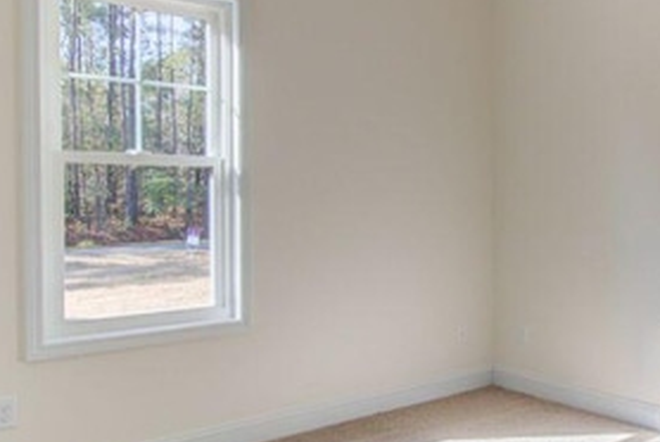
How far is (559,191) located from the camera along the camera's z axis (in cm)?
408

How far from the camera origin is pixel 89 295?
3.39 meters

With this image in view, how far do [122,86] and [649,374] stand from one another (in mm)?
2881

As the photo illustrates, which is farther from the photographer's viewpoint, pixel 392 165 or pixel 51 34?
pixel 392 165

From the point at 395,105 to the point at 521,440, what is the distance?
1.94 meters

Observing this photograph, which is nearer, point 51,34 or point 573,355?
point 51,34

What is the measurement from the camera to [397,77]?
4.12 metres

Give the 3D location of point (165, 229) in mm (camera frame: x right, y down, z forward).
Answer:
(-714, 39, 3581)

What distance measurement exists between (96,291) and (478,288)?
2.21m

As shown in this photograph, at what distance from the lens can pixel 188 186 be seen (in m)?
3.64

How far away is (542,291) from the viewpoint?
13.8ft

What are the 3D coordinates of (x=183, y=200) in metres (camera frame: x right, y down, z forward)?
(-0.64, -0.09, 3.63)

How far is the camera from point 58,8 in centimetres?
329

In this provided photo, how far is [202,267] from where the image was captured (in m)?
3.69

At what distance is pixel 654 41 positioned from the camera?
3.47 metres

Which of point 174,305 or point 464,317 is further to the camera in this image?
point 464,317

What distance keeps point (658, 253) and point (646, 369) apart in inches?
24.4

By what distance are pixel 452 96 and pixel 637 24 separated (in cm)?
119

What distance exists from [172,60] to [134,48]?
172 millimetres

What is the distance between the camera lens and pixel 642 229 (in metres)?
3.56

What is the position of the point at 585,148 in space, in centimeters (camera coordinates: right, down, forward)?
(143, -41, 389)
